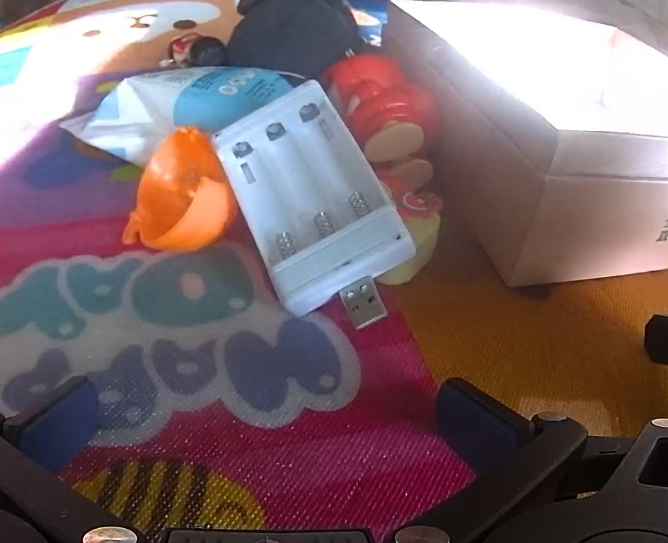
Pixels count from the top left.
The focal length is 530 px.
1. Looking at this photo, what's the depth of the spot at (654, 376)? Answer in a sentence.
The spot at (654, 376) has a depth from the camera of 17.4 cm.
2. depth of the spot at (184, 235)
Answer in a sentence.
The camera is separated from the spot at (184, 235) by 20.5 cm.
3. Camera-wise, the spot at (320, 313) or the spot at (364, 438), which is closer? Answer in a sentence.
Checking the spot at (320, 313) against the spot at (364, 438), the one with less depth is the spot at (364, 438).
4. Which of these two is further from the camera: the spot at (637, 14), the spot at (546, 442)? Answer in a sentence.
Seen from the camera, of the spot at (637, 14) and the spot at (546, 442) the further one is the spot at (637, 14).
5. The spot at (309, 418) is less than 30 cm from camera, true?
Yep
